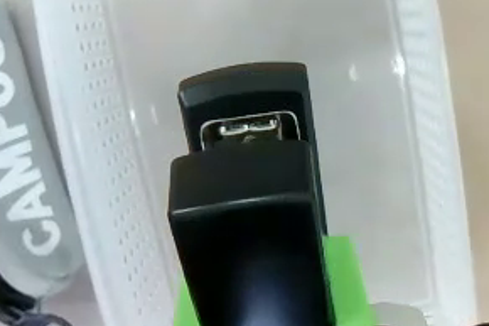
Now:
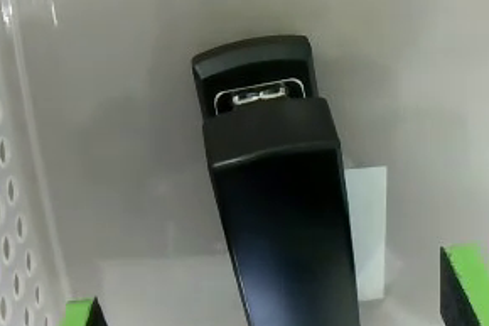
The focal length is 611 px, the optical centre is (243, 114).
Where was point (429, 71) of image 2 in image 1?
hidden
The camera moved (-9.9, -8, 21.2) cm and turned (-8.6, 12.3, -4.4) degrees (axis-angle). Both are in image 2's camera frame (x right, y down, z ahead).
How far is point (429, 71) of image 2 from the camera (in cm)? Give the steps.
Same point in image 1: hidden, so can't triangulate
Estimated depth ≈ 18.3 cm
